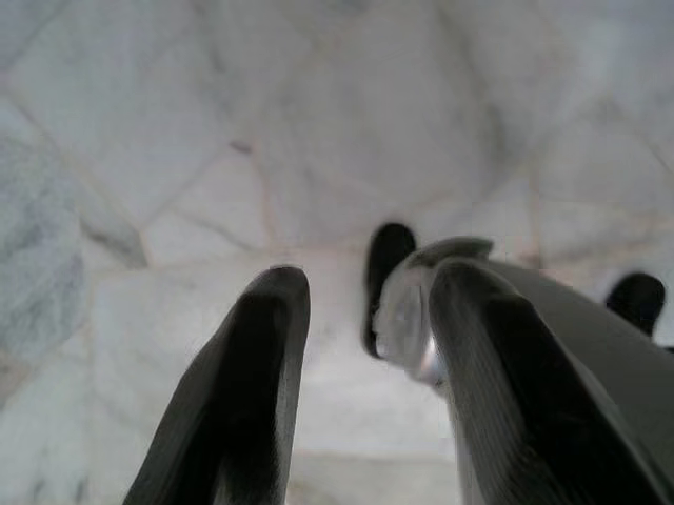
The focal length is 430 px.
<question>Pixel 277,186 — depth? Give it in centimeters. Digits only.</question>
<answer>63</answer>
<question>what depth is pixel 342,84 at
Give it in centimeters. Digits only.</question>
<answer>62</answer>
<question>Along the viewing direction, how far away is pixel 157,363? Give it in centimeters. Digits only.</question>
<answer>67</answer>
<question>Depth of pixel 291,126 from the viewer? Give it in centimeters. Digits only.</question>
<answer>62</answer>
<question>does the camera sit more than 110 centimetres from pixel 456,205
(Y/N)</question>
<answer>N</answer>
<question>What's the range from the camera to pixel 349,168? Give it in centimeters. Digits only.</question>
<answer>63</answer>
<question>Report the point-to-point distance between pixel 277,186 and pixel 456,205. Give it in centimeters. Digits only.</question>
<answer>26</answer>
